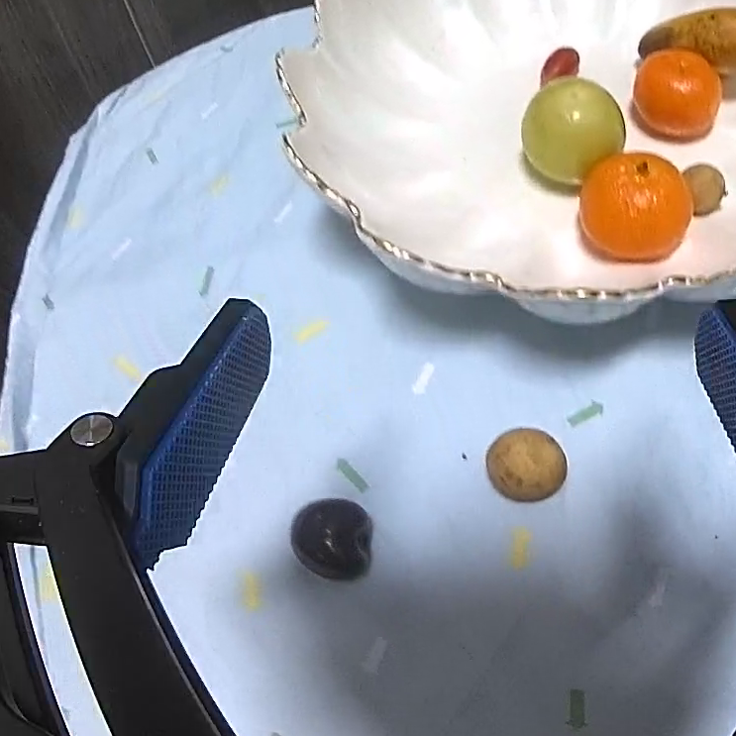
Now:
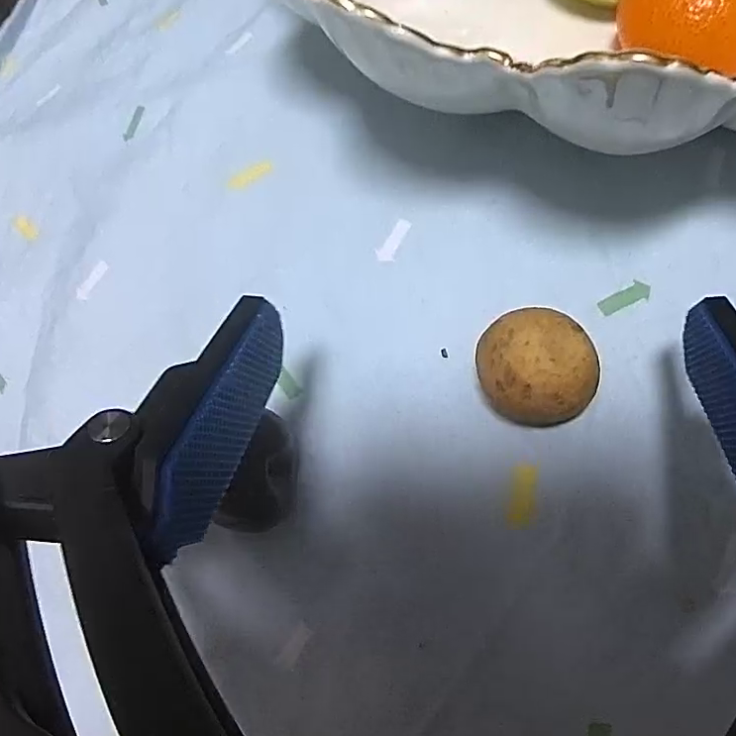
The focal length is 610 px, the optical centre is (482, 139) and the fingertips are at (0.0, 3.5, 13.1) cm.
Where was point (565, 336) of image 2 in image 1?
[543, 447]
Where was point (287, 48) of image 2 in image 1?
[323, 218]
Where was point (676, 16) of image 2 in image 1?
[620, 214]
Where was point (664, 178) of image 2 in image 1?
[615, 325]
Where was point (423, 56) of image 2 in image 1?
[428, 272]
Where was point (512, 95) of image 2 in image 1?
[497, 293]
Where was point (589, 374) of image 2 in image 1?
[560, 471]
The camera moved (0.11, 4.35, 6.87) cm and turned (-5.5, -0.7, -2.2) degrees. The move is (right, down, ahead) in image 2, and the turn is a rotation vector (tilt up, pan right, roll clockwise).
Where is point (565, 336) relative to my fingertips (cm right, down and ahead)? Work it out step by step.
In image 1: (543, 447)
Lens distortion: too large to triangulate
Depth ≈ 12.5 cm
Right of the camera ≈ 1.8 cm
Down from the camera ≈ 4.2 cm
From the fingertips = (right, down, depth) − fingertips = (1.8, 4.2, 12.5) − (0.0, 3.5, 13.1) = (1.8, 0.7, -0.6) cm
Would the fingertips close on that exact spot? yes
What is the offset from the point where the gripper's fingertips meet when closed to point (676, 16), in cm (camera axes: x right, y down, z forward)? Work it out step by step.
In image 1: (620, 214)
Lens distortion: small
With the camera's turn undone = (620, 214) rotated by (5.5, 0.7, 2.2) degrees = (625, 161)
Parallax in y = 161 − 16 = 145 px
Pixels from centre = 161 − 139 = 22 px
Depth = (focal length × move down − pixels from centre × move ahead) ÷ parallax = (610 × 4.35 − 22 × 6.87) ÷ 145 = (2653.5 − 151.14) ÷ 145 = 2502.36 ÷ 145 = 17.3 cm
Right of the camera ≈ 5.7 cm
Down from the camera ≈ -3.7 cm
From the fingertips = (right, down, depth) − fingertips = (5.7, -3.7, 17.3) − (0.0, 3.5, 13.1) = (5.7, -7.2, 4.2) cm
Would the fingertips close on that exact spot? no
